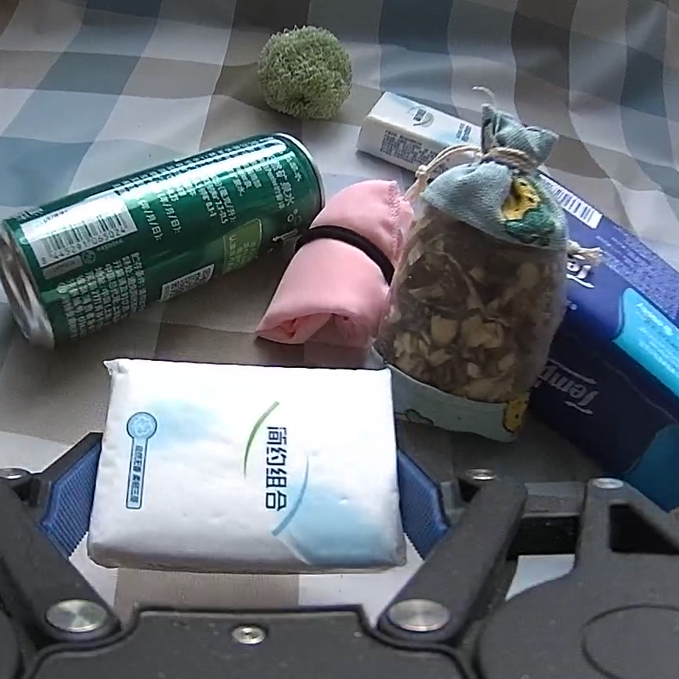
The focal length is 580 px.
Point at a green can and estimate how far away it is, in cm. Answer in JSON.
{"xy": [160, 246], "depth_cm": 22.0}
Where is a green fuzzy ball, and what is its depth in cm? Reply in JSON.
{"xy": [306, 73], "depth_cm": 33.5}
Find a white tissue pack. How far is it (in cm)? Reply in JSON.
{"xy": [245, 464], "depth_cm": 11.8}
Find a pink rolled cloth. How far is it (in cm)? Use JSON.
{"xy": [339, 285], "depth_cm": 22.9}
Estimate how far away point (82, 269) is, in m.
0.20
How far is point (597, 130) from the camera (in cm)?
44.7
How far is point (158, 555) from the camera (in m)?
0.11
